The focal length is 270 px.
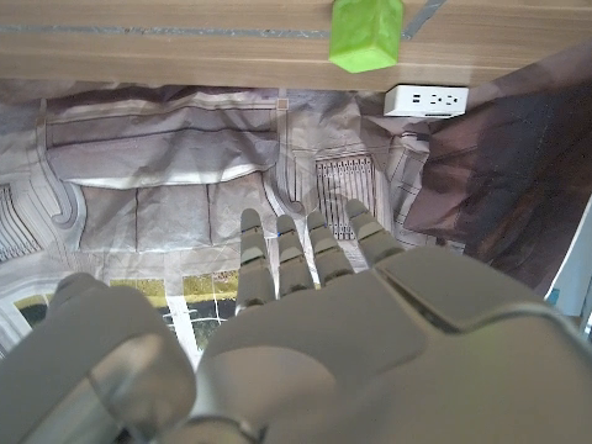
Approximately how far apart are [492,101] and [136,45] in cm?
69.7

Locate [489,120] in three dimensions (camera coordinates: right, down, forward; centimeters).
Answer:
(41.5, -20.3, 64.3)

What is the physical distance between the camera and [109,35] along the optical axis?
1.265 feet

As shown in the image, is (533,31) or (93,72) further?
(93,72)

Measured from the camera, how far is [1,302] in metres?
0.676

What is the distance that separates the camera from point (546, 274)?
23.04 inches

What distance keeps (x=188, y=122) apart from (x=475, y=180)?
2.251 feet

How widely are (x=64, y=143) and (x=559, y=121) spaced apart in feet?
3.481

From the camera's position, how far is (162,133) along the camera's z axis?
0.637m

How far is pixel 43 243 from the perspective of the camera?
0.677 meters

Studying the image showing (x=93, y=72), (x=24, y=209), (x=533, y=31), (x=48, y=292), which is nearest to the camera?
(x=533, y=31)

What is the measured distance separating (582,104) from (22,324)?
1431 mm

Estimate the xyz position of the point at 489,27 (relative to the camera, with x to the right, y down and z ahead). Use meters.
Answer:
(0.222, -0.208, 0.347)

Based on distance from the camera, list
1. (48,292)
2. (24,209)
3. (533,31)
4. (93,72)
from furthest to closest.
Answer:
(48,292)
(24,209)
(93,72)
(533,31)

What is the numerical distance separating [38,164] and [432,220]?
943mm

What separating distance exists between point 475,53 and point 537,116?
314mm

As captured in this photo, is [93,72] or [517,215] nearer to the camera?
[93,72]

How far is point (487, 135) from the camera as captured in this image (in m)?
0.655

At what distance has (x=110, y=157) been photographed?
2.062 ft

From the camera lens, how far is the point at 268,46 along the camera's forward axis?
413mm

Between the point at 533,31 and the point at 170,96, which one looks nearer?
the point at 533,31

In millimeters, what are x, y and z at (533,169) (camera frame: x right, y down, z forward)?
(500, -101, 635)

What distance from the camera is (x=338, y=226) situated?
2.133ft
